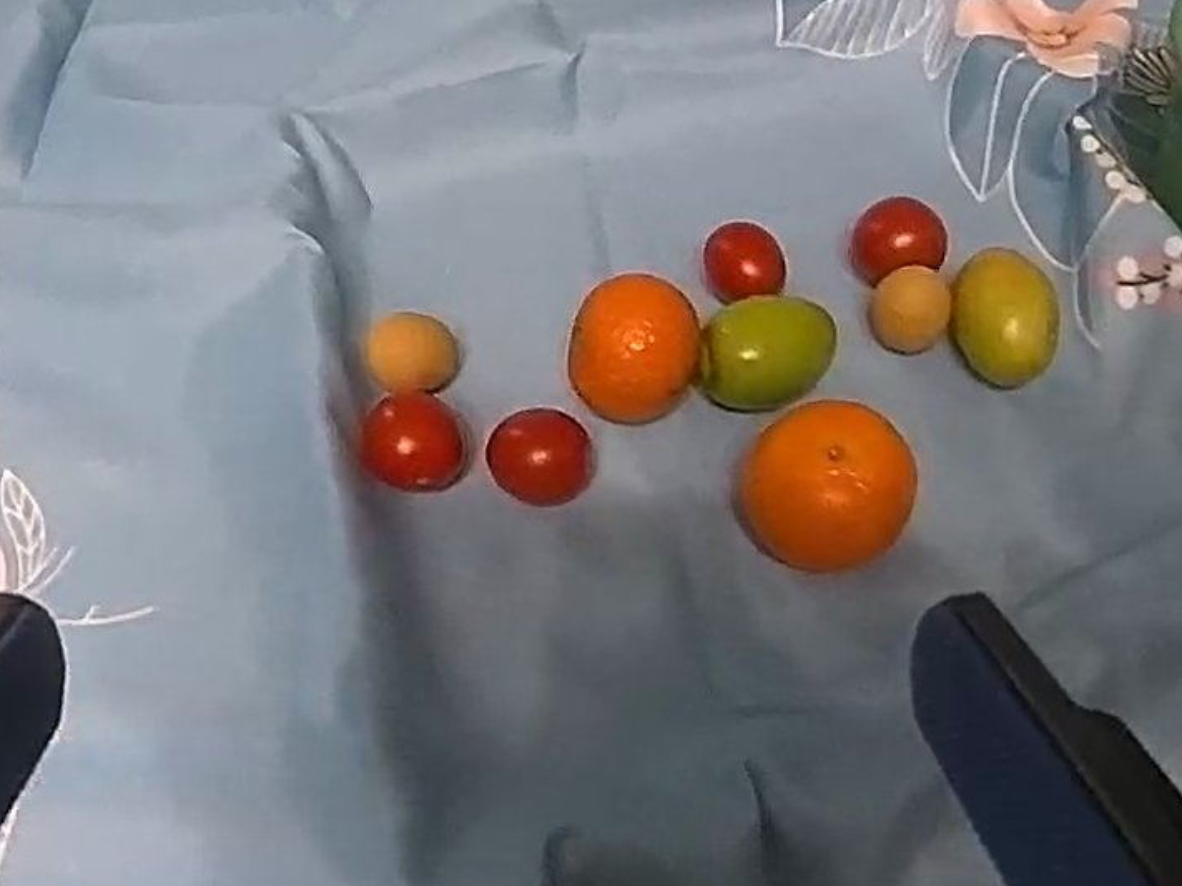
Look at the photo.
### Sweeping the gripper from the image's right edge toward its left edge, which object does it meet first, the oval green fruit at (768,348) or the small yellow fruit at (409,348)?
the oval green fruit

### Splitting the picture with one vertical line so the small yellow fruit at (409,348) and the oval green fruit at (768,348) land on different sides, which side gets the oval green fruit at (768,348): left or right?
right

### Suppose a haze effect is added that grows stronger toward the bottom of the picture; which of the small orange fruit at (825,484) or the oval green fruit at (768,348) looks hazier?
the small orange fruit

